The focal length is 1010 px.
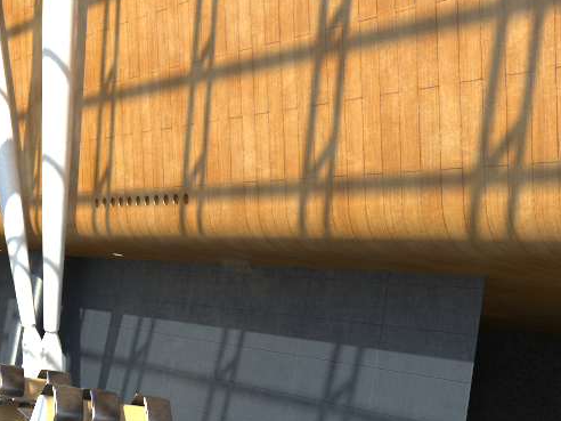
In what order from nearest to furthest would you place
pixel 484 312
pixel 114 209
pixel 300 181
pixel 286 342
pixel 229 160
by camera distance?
pixel 300 181 → pixel 229 160 → pixel 286 342 → pixel 114 209 → pixel 484 312

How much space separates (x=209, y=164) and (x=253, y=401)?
3829 millimetres

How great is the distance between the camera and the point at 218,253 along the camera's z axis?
15059 millimetres

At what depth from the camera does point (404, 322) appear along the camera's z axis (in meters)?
13.2

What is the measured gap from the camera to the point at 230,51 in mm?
13360

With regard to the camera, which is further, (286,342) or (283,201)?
(286,342)

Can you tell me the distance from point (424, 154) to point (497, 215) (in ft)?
3.71

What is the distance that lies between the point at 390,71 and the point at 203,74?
362cm

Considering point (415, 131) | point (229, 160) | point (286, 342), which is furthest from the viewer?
point (286, 342)

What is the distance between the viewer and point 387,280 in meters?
13.6

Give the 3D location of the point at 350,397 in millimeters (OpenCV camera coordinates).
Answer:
(945, 2536, 13640)

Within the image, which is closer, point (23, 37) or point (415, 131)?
point (415, 131)

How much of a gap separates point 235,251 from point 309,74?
325 centimetres

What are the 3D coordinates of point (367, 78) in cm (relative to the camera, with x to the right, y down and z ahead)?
(97, -147, 1136)

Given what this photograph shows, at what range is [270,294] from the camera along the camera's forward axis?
15453mm

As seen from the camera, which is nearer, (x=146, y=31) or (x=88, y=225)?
(x=146, y=31)

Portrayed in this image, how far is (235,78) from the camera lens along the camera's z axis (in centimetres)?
1330

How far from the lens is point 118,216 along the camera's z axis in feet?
52.2

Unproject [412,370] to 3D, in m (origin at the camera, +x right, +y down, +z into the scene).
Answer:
(1.67, 2.04, 12.89)

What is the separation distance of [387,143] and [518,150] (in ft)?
5.78

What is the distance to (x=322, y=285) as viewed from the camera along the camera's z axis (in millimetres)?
14580

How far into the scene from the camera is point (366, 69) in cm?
1137

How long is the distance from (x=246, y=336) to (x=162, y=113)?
12.2 feet
